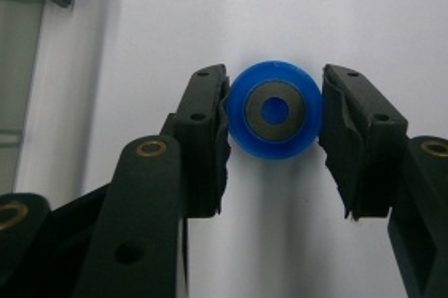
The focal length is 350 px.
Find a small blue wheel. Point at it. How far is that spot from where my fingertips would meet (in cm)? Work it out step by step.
Where the fingertips would meet: at (283, 128), depth ≈ 11.2 cm
Small blue wheel: at (273, 105), depth ≈ 9.5 cm
Ahead = object depth - fingertip depth = 9.5 - 11.2 = -1.7 cm
Right of the fingertips ≈ -0.4 cm
Down from the fingertips ≈ -0.7 cm
Distance = sqrt(ahead^2 + right^2 + down^2) = sqrt((-1.7)^2 + (-0.4)^2 + (-0.7)^2) = 1.9 cm
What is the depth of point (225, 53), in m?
0.118
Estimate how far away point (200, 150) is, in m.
0.076
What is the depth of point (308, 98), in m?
0.095
